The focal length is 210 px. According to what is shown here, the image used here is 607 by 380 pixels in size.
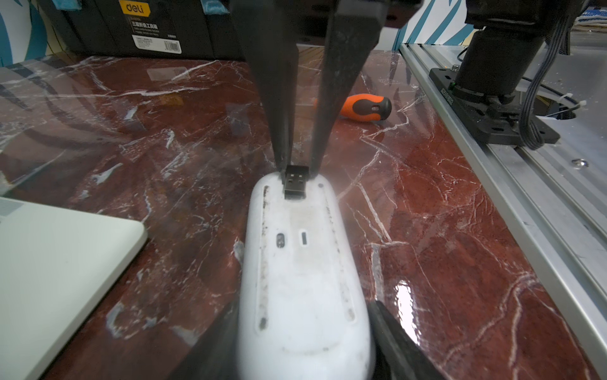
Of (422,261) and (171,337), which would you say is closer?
(171,337)

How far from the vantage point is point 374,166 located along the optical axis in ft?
0.613

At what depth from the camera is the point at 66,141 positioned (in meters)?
0.210

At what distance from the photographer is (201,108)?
0.264m

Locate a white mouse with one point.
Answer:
(302, 263)

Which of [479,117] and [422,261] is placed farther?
[479,117]

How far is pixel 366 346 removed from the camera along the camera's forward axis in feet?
0.250

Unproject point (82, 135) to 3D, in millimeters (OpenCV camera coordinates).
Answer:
(-228, -51, 218)

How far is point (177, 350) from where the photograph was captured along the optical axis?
0.094m

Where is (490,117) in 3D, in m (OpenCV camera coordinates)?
(0.200, -0.071, 0.226)

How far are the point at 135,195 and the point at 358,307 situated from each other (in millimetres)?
172

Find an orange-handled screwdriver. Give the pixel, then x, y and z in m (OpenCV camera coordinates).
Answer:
(364, 106), at (0.066, -0.081, 0.226)

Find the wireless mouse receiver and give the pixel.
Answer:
[295, 182]

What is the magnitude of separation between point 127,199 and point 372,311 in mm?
179

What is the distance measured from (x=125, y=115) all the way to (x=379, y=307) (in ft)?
1.038

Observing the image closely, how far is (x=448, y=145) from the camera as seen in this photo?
0.211 metres

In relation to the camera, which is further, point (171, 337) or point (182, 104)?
point (182, 104)

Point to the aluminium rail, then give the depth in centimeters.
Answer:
(493, 164), 18.7 centimeters

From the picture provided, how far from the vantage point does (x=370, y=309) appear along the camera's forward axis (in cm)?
8.7

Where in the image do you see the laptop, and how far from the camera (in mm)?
(59, 263), 113 mm

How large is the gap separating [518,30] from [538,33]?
0.051 ft

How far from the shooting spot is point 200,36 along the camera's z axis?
0.379 meters
